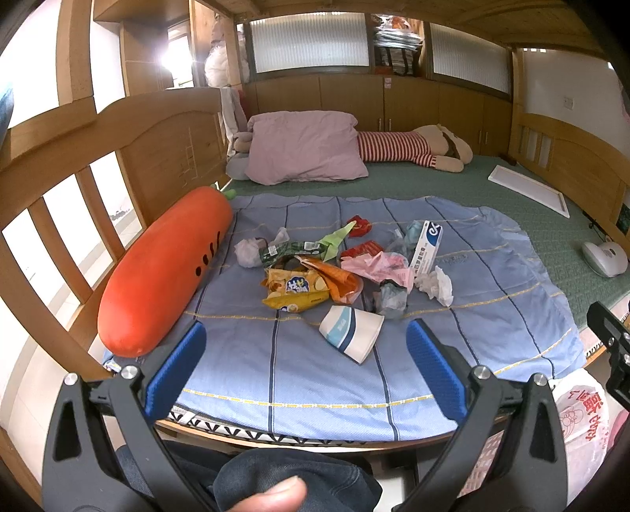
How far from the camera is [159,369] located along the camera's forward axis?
6.9cm

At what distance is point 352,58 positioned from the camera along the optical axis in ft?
3.670

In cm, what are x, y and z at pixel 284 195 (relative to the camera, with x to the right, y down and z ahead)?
(-7.7, -21.2, 85.6)

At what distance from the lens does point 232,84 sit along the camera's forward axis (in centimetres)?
113.6

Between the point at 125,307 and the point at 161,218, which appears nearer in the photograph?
the point at 125,307

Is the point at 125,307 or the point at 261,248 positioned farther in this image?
the point at 261,248

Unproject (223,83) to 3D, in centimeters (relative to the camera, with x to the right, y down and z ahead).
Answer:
(-50.9, -105.7, 116.1)

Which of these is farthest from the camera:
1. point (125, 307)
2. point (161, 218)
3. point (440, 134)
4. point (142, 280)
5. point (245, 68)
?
point (245, 68)

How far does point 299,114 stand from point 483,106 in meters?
1.311

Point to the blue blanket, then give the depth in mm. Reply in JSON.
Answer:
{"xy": [491, 307], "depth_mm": 372}

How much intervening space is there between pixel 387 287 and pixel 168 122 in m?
0.765

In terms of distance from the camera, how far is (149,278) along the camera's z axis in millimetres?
353

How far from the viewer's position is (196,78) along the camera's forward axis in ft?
3.848

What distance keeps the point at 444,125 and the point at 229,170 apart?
136.0cm

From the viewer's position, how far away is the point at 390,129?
4.287 feet

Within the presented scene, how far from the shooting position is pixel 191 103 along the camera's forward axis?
685 millimetres

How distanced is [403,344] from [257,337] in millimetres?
243

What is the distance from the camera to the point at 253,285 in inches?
19.29
